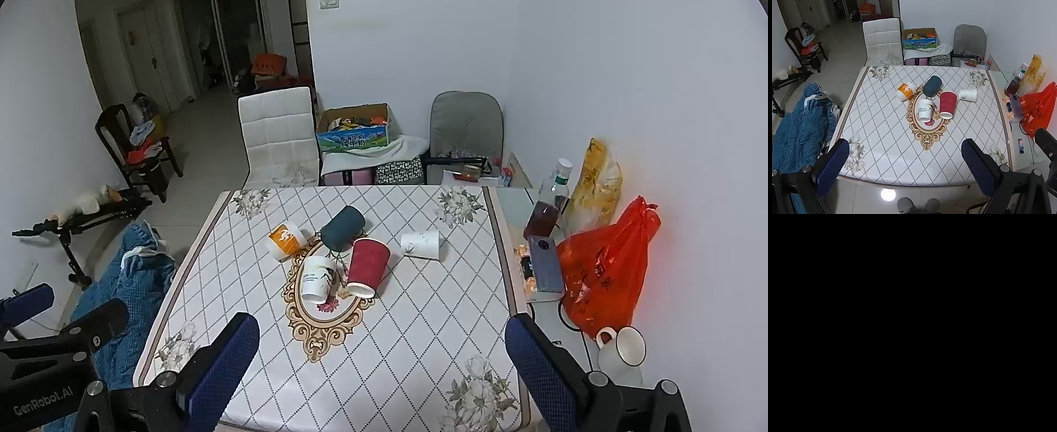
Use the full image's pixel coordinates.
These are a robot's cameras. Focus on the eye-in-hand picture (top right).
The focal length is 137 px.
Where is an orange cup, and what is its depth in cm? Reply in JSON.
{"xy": [906, 91], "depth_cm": 68.4}
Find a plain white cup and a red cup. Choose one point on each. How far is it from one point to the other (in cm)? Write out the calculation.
Plain white cup: pixel (968, 95), depth ≈ 66.3 cm
Red cup: pixel (947, 104), depth ≈ 61.9 cm
Offset in the image plane ≈ 13.9 cm
Depth offset = 66.3 − 61.9 = 4.4 cm
Straight-line distance = √(offset in the image plane² + depth offset²) = √(13.9² + 4.4²) = 14.6 cm
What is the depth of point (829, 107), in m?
1.125
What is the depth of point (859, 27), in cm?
337.8
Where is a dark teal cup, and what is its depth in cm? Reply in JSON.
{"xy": [932, 85], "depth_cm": 70.5}
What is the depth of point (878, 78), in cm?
85.0
